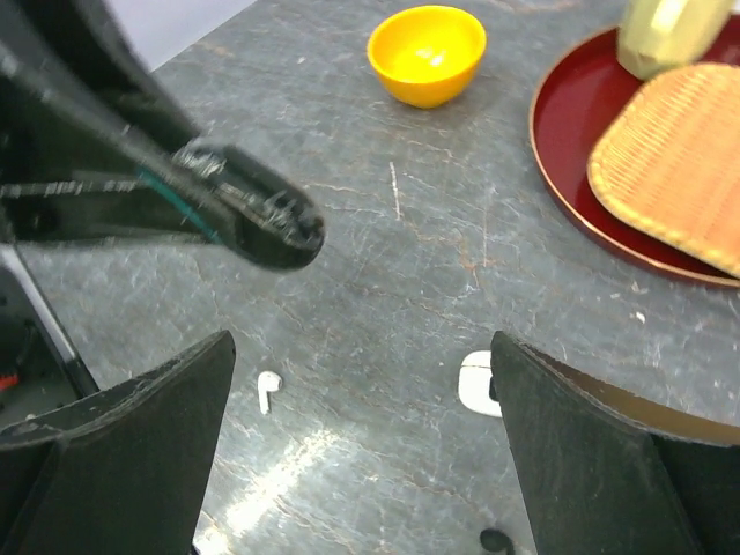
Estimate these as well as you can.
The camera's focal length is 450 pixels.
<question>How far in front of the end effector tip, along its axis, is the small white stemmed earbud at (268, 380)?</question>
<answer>8.7 centimeters</answer>
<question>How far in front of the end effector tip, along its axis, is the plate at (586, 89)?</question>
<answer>34.8 centimeters</answer>
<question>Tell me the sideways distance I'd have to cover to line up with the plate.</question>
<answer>22.1 centimeters to the right</answer>
